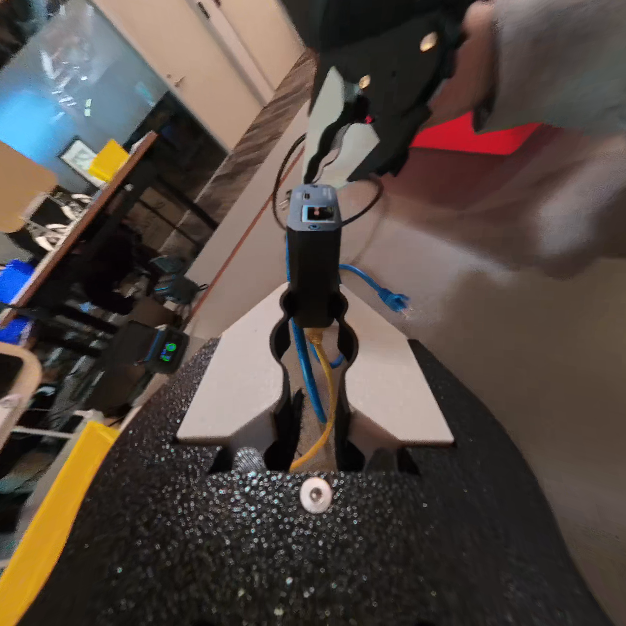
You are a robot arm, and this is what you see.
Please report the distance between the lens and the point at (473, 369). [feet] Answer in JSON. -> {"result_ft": 0.7}
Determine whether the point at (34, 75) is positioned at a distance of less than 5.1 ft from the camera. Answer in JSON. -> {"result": false}
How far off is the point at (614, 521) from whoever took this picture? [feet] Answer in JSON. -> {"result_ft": 0.4}
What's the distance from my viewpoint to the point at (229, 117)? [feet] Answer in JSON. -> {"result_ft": 12.1}
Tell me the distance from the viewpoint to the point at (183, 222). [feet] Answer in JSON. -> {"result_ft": 11.5}
